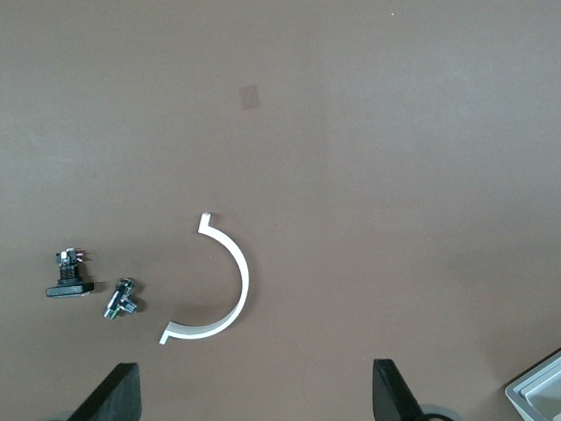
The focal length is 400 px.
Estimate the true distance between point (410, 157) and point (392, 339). The distance is about 26.2 cm.
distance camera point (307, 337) Looks like 56.9 cm.
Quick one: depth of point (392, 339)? 57.0 cm from the camera.
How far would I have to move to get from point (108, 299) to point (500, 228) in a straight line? Approximately 56.3 cm.
